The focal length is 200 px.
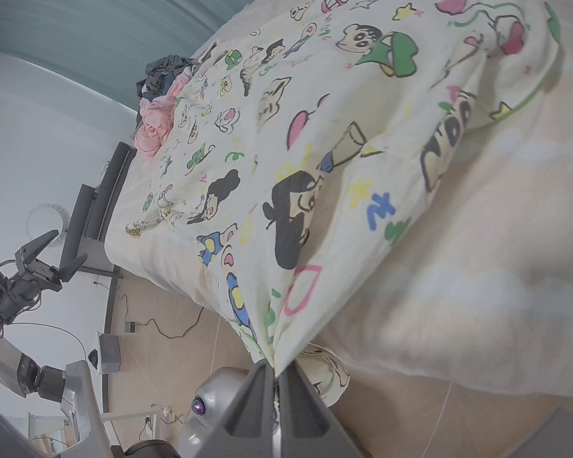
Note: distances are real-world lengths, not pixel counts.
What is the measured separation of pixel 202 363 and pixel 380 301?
3.137 ft

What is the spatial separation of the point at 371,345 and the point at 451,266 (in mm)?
62

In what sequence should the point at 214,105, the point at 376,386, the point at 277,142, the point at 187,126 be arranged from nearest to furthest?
1. the point at 277,142
2. the point at 214,105
3. the point at 187,126
4. the point at 376,386

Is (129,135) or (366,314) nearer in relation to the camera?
(366,314)

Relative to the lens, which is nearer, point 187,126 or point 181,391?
point 187,126

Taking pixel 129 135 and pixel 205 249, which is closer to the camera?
pixel 205 249

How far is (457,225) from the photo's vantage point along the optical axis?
83 mm

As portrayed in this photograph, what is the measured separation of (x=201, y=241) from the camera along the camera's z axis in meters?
0.20

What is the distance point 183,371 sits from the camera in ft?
2.66

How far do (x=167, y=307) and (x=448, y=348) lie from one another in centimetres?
133.0

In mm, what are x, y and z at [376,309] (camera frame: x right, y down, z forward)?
(49, 42, 101)

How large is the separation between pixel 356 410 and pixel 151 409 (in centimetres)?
111.8

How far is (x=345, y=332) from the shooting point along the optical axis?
11.3 cm

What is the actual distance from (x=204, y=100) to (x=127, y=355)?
83.65 inches

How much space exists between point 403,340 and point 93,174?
2921 mm

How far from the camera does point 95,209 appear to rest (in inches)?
67.95

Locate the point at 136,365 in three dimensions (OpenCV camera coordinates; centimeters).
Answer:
(-120.6, 107.1, 116.3)

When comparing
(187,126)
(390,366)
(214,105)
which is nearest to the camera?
(390,366)

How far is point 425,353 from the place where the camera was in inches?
3.35

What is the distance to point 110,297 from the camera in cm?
190.6

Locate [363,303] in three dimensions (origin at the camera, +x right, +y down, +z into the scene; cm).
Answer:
(4.3, 4.0, 10.4)

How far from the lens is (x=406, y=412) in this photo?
324mm

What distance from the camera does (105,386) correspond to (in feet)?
4.70
